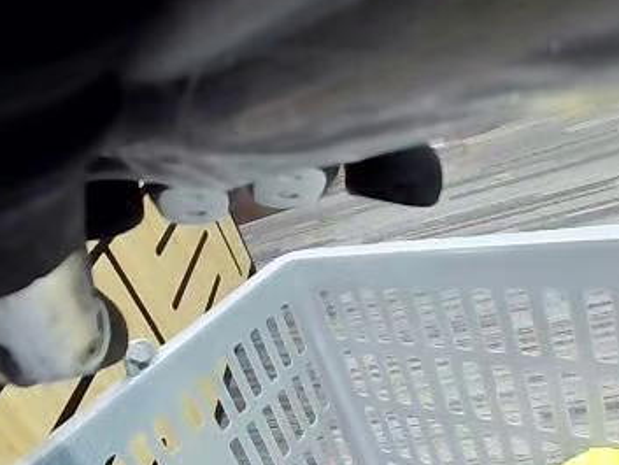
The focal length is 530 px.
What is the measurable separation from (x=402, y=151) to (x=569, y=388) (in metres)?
0.193

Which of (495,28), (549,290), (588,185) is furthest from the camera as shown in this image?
(588,185)

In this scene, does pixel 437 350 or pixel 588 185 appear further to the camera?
pixel 588 185

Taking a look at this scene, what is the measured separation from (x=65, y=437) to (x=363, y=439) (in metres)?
0.201

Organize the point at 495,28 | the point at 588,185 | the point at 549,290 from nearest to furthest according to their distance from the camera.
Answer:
1. the point at 495,28
2. the point at 549,290
3. the point at 588,185

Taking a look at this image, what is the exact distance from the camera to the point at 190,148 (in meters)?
0.068

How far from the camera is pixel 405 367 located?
0.322m

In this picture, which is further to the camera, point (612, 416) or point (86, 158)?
point (612, 416)

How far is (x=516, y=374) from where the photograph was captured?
288 millimetres

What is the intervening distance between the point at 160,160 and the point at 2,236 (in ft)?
0.076

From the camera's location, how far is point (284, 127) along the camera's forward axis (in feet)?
0.212

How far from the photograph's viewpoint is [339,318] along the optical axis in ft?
1.083

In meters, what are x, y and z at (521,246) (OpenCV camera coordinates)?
(0.094, 0.006, 0.268)

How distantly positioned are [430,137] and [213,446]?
0.244 m

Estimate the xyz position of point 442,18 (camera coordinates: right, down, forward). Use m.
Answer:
(0.012, -0.020, 0.054)

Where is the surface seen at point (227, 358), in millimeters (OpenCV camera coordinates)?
(-45, 69, 287)

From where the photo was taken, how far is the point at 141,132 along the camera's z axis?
0.066 m

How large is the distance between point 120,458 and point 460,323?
0.594 feet

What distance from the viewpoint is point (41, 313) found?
0.078 m

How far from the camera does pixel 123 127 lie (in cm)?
6.5

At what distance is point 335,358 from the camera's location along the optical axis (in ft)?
1.114
